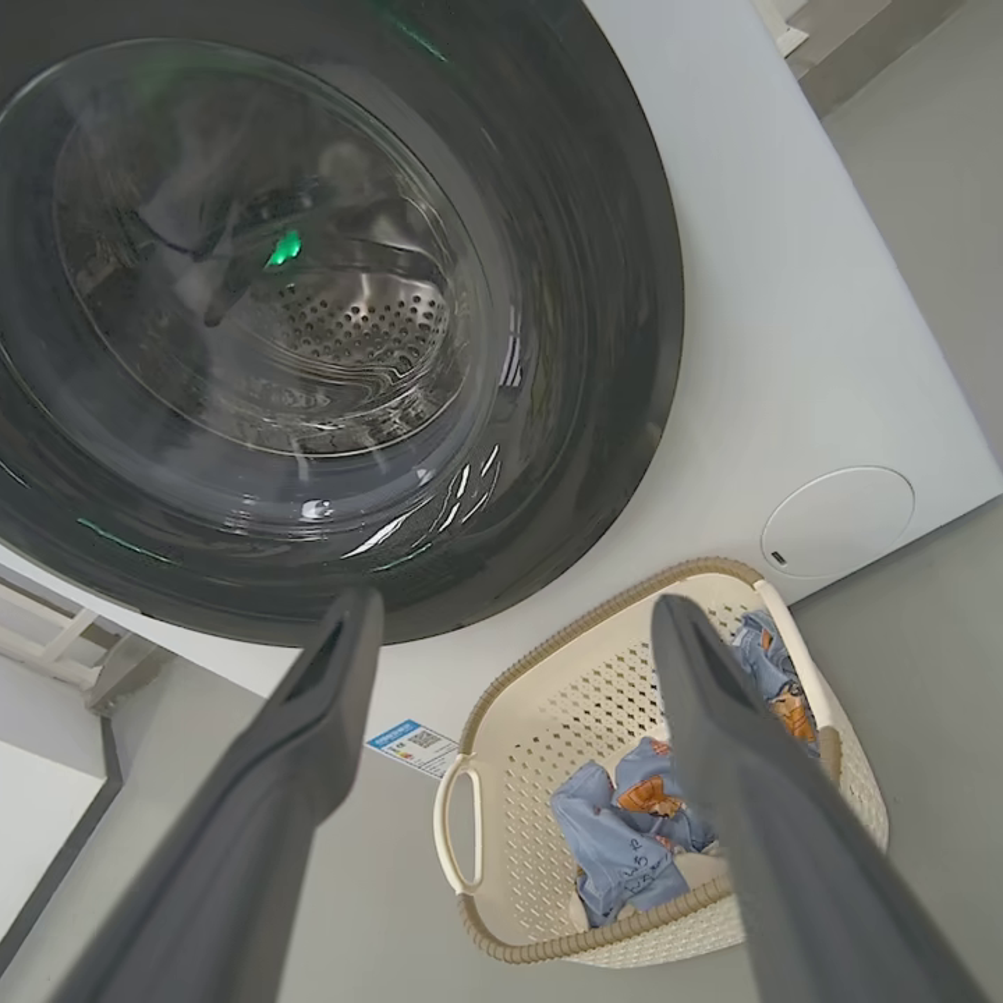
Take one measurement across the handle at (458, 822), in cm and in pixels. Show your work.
Physical size ≈ 9.7 cm
Edge pixels: (458, 755), (458, 893)
Size in pixels = 893 - 755 = 138 px
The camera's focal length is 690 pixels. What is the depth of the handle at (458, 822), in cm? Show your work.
Depth = focal length * physical size / size in pixels = 690 * 9.7 / 138 = 48.5 cm
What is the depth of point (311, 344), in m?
0.445
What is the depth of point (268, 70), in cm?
30.1
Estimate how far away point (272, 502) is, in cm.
48.6
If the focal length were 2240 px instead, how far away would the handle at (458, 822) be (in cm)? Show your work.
Depth = focal length * physical size / size in pixels = 2240 * 9.7 / 138 = 157.4 cm
